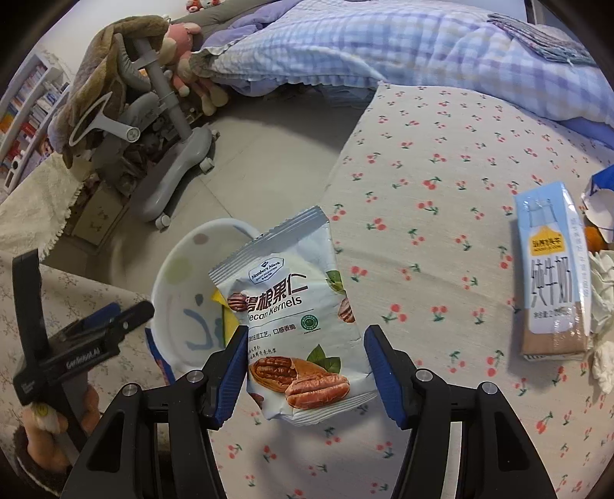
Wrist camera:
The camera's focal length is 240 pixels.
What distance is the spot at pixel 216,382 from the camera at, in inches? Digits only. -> 2.8
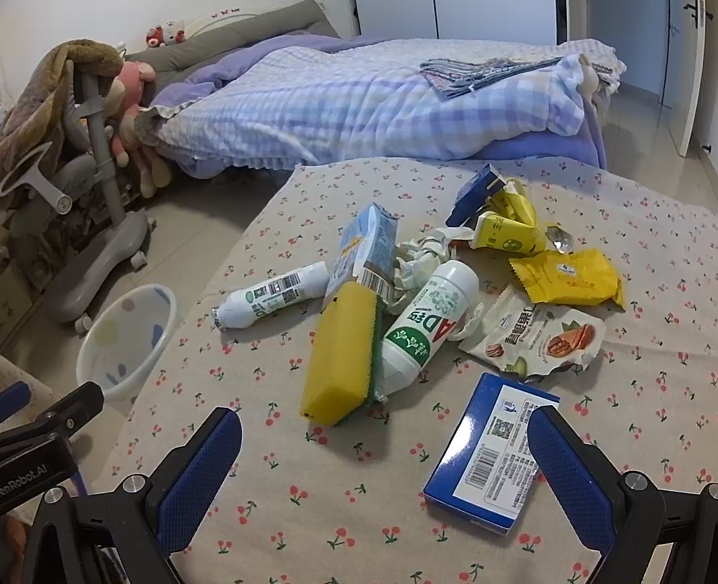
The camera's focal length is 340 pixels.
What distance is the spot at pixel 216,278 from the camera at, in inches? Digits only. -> 15.8
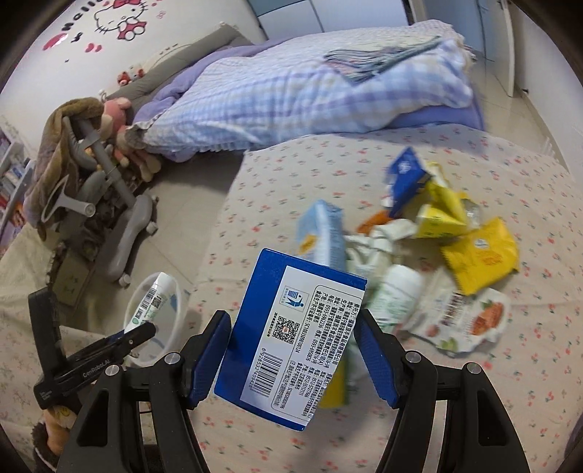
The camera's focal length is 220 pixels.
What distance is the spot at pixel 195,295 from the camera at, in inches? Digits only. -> 12.6
